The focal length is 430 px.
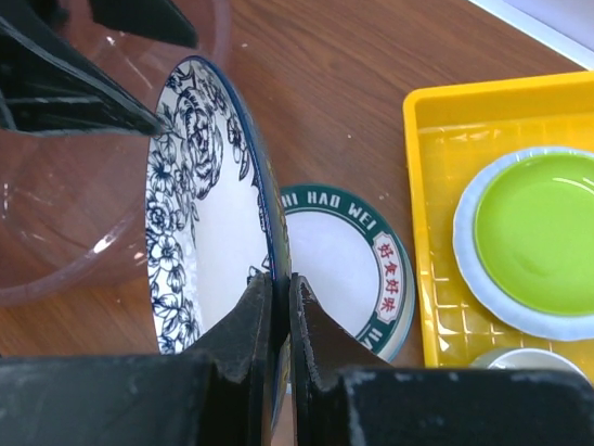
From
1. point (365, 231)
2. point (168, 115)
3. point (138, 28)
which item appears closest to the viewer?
point (168, 115)

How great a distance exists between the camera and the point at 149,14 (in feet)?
0.956

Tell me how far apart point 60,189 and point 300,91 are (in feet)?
1.105

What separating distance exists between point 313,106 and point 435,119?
0.141 m

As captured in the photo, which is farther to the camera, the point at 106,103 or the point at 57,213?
the point at 57,213

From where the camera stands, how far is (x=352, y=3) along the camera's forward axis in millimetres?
540

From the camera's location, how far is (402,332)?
0.400m

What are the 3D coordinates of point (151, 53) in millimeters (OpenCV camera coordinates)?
(-197, -228, 572)

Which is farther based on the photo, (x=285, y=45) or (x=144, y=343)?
(x=285, y=45)

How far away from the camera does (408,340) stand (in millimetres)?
434

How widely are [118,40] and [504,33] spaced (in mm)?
497

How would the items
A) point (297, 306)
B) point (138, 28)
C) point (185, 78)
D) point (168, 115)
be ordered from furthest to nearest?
point (138, 28) → point (168, 115) → point (185, 78) → point (297, 306)

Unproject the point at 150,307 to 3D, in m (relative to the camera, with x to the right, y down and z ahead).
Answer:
(-0.171, 0.099, 0.490)

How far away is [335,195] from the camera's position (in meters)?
0.445

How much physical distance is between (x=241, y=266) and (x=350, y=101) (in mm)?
362

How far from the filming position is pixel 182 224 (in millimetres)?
272

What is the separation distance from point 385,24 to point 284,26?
127 mm

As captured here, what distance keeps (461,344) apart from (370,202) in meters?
0.173

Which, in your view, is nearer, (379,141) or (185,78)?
(185,78)

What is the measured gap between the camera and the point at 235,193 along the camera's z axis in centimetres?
20.0

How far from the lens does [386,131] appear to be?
1.615 ft

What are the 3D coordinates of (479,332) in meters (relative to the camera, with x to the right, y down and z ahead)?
(0.181, 0.109, 0.424)

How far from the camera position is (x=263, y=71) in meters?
0.539
